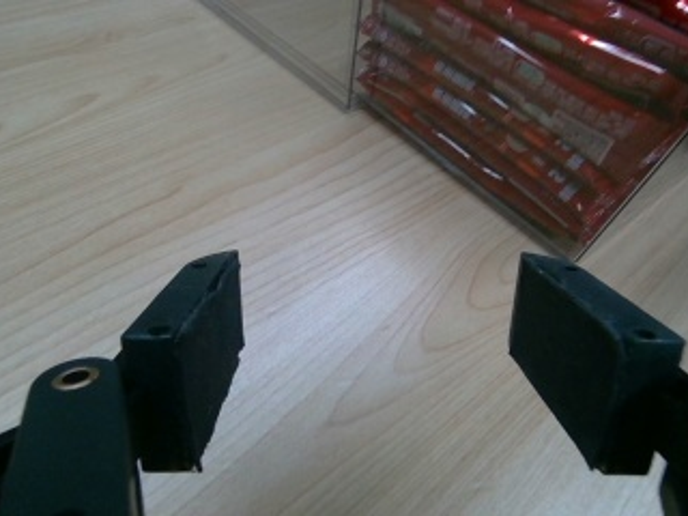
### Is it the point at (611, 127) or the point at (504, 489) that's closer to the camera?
The point at (504, 489).

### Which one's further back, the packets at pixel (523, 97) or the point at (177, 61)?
The point at (177, 61).

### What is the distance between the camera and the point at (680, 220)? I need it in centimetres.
23.9 centimetres.

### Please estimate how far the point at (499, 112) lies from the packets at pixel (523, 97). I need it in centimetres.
1.4 centimetres.

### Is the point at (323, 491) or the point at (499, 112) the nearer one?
The point at (323, 491).

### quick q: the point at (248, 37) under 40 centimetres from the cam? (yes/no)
Yes.

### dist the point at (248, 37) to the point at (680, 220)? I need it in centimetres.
27.7 centimetres.

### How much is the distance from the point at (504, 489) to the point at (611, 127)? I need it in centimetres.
13.0 centimetres.

